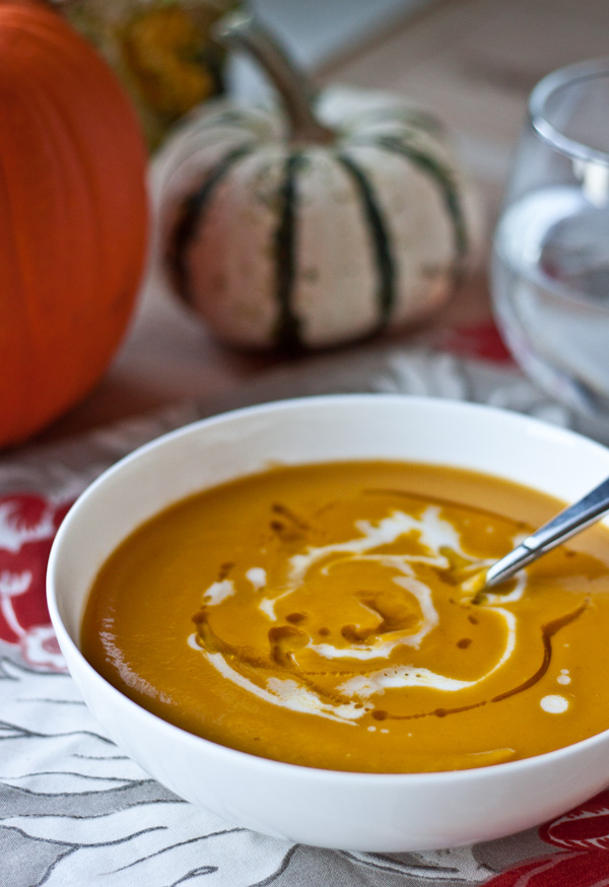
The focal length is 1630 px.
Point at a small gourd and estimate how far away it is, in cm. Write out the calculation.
Position in the image: (309, 211)
Endpoints: (153, 184), (470, 239)
Span in pixels = √((470 − 153)² + (239 − 184)²) = 322 px
Physical span ≈ 9.7 cm
Distance from the camera = focal length × physical span ÷ span in pixels = 1630 × 9.7 ÷ 322 = 49.1 cm
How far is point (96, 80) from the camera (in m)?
0.45
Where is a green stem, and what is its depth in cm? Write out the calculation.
Position in the image: (277, 75)
Endpoints: (231, 13), (327, 143)
Span in pixels = √((327 − 231)² + (143 − 13)²) = 162 px
Physical span ≈ 5.0 cm
Distance from the camera = focal length × physical span ÷ span in pixels = 1630 × 5.0 ÷ 162 = 50.3 cm
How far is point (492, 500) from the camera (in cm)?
39.3
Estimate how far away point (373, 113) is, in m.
0.53
